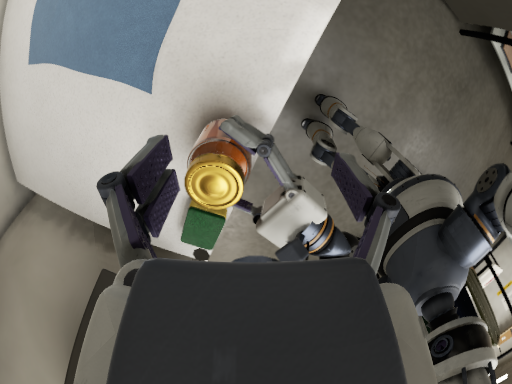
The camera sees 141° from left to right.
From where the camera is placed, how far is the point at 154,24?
0.176m

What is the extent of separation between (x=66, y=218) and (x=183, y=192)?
0.446 metres

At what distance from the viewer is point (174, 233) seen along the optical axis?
0.403 m

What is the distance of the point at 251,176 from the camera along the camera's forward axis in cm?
140.7

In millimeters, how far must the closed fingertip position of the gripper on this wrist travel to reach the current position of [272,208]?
122

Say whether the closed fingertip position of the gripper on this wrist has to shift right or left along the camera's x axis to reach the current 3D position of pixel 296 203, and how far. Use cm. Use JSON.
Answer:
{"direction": "right", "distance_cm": 4.7}

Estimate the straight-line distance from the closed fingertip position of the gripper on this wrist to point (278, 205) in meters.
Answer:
0.119

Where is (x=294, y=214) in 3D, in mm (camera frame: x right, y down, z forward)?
(45, 26, 240)

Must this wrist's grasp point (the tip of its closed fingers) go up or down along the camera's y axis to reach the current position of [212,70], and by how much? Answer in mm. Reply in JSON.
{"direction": "up", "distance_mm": 132}

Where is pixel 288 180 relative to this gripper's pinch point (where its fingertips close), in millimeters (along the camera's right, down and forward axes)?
(37, 4, 97)

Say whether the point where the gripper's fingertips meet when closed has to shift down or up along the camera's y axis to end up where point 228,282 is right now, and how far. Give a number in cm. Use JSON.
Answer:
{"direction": "down", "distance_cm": 2.6}

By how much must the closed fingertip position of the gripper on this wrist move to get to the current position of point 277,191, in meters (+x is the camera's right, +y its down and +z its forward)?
(0.029, 0.016, 0.136)

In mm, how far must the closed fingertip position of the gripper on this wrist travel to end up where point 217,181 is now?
73

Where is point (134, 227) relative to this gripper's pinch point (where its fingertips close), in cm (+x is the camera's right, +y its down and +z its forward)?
(-3.8, 2.8, -7.2)

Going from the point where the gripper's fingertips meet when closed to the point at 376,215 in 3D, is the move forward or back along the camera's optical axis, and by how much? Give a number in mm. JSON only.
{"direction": "back", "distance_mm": 49}

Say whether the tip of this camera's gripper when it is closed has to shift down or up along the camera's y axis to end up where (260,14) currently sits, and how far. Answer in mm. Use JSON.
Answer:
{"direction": "up", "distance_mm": 188}

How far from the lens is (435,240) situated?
0.941 feet

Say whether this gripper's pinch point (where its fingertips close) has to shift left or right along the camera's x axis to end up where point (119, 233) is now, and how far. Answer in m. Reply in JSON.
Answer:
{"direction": "left", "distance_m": 0.043}

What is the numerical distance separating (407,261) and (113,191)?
45.6cm

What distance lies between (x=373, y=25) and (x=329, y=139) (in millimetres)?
771
